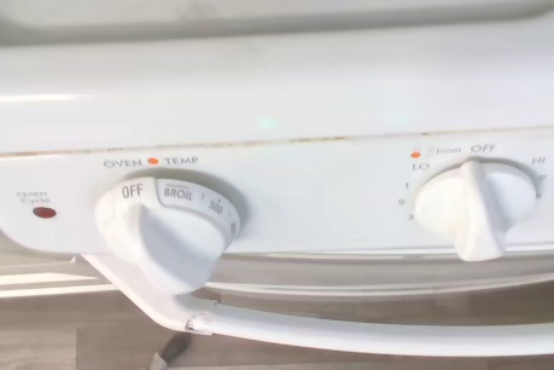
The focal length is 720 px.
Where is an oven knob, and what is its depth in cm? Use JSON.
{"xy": [168, 224], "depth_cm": 29.1}
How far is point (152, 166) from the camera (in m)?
0.287
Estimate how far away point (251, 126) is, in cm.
26.8
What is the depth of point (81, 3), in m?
0.265
